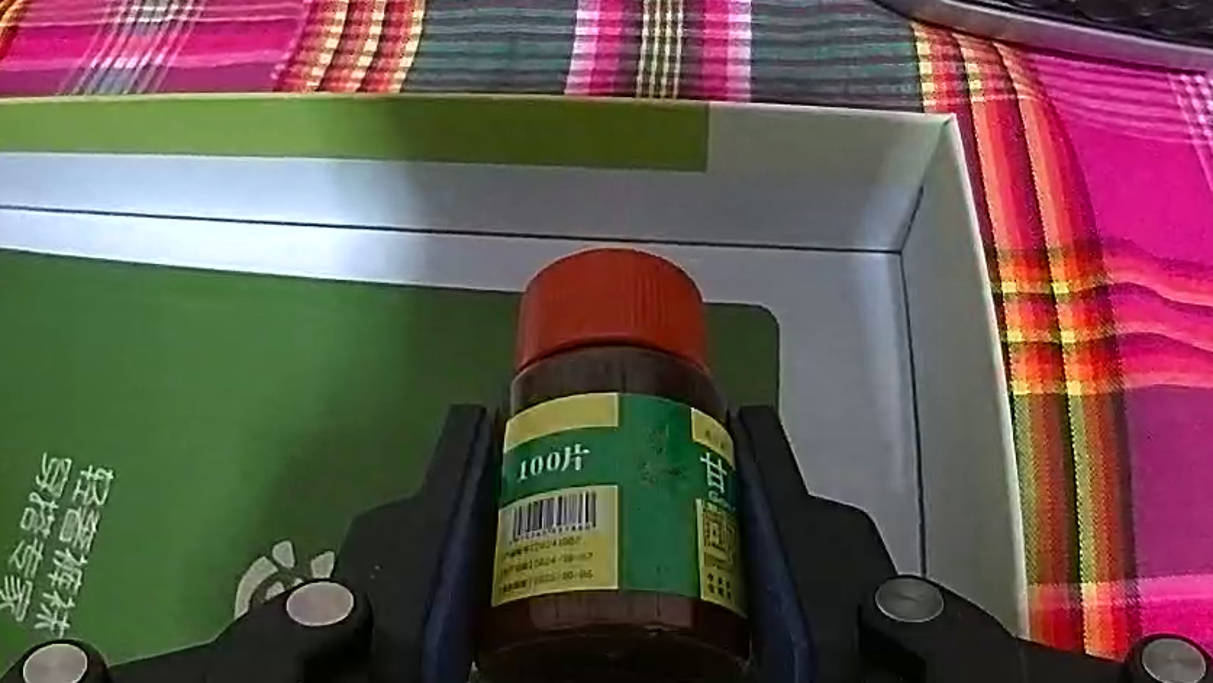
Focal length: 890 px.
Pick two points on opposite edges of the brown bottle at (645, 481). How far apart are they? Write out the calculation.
Physical size ~ 2.7 cm
Opposite edges: (503, 463), (735, 493)
Size in the image = sqrt((735 - 503)**2 + (493 - 463)**2) = 234 px
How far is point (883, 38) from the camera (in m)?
0.18
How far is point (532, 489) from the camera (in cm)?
9.6
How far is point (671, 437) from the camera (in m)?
0.10
